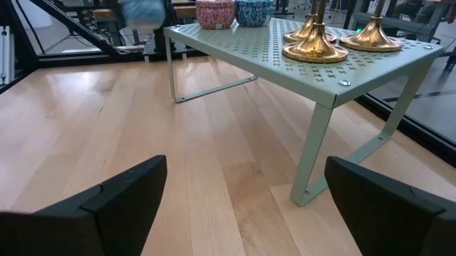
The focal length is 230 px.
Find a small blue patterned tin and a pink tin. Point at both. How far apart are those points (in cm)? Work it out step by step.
Small blue patterned tin: pixel (260, 17), depth ≈ 36.7 cm
Pink tin: pixel (216, 13), depth ≈ 35.0 cm
Offset across the image ≈ 6.9 cm
Depth offset = 36.7 - 35.0 = 1.7 cm
Straight-line distance = sqrt(offset across the image^2 + depth offset^2) = sqrt(6.9^2 + 1.7^2) = 7.1 cm
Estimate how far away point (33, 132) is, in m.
0.369
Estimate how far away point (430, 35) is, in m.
2.550
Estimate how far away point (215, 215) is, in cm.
23.9
